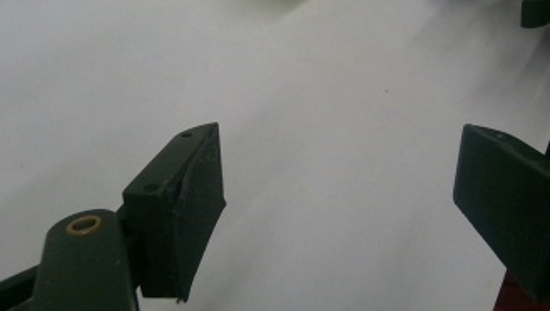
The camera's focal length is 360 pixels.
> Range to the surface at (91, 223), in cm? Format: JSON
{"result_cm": 7.2}
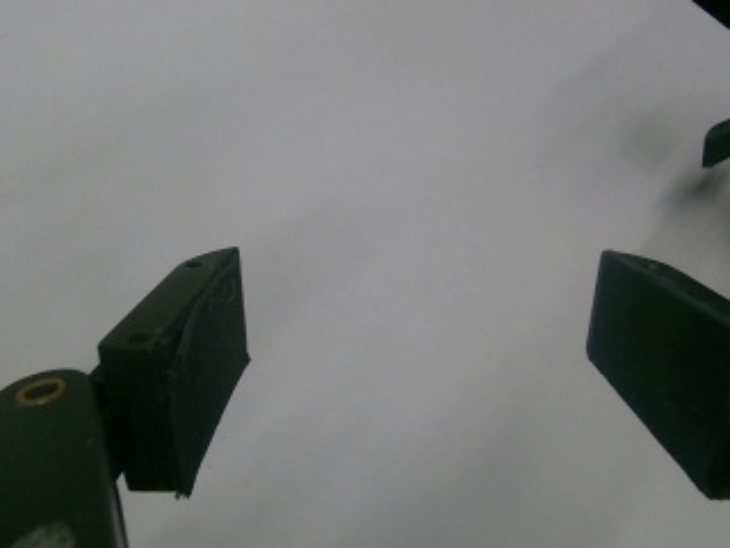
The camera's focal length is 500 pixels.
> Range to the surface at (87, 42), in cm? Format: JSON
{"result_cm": 23.9}
